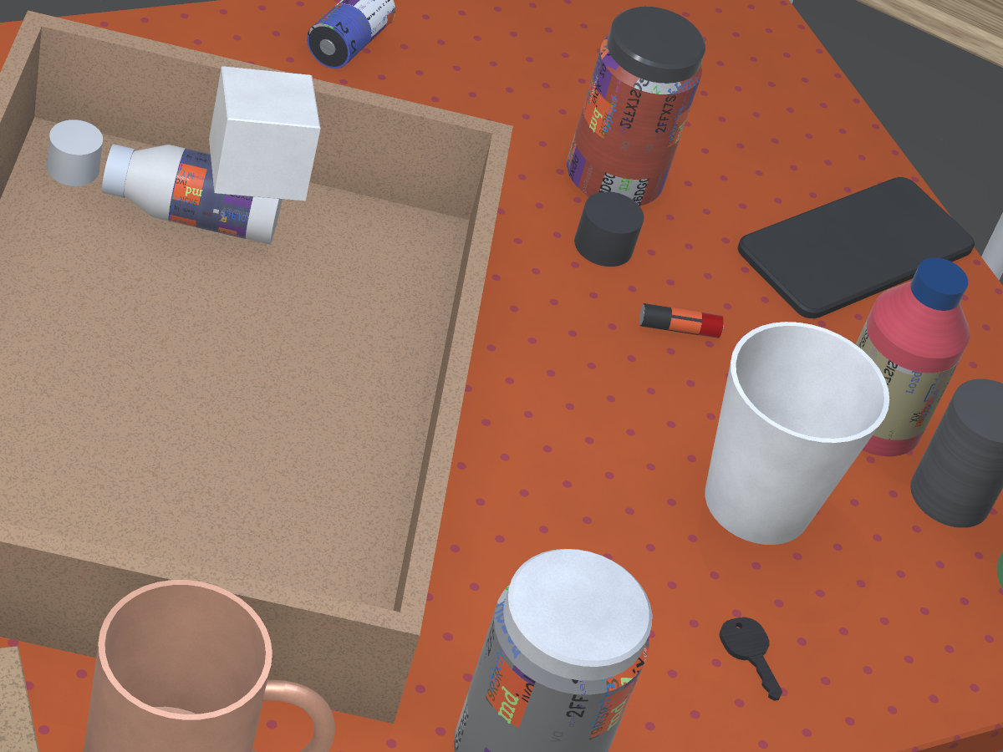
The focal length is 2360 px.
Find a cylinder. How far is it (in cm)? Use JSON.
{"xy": [74, 153], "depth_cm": 140.6}
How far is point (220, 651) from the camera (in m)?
1.137
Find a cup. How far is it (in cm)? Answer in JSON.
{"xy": [801, 396], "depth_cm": 134.8}
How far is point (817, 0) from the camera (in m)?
3.139
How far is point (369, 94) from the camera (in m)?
1.426
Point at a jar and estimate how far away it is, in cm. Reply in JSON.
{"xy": [637, 104], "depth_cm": 144.9}
